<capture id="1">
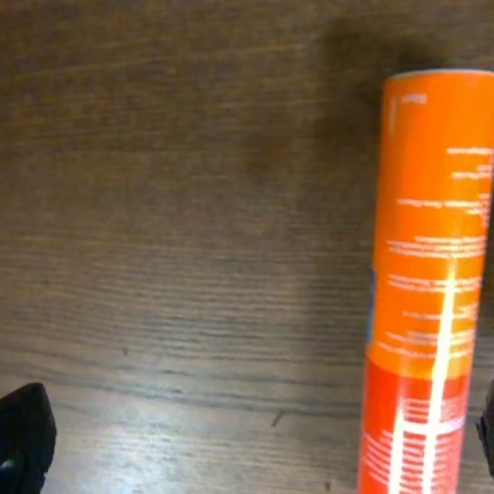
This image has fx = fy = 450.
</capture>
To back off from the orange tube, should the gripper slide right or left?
left
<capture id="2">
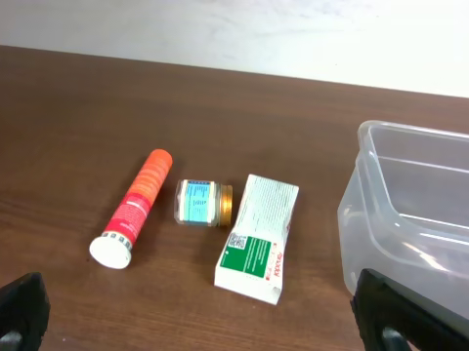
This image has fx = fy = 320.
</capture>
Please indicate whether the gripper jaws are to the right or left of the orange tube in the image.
right
